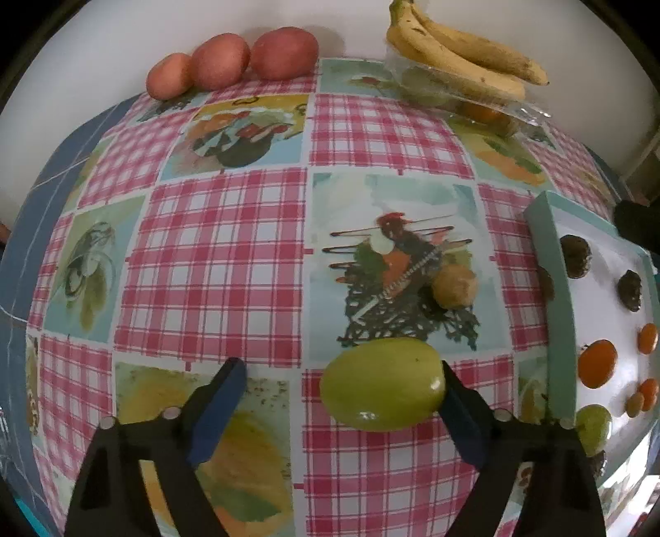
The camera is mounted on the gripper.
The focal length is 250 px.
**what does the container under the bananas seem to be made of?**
it looks like clear plastic.

**the depth at the green oval fruit at (x=382, y=384) in inches? A rough figure will do. Answer in JSON.**
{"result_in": 3}

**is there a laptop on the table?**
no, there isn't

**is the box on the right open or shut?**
it's open

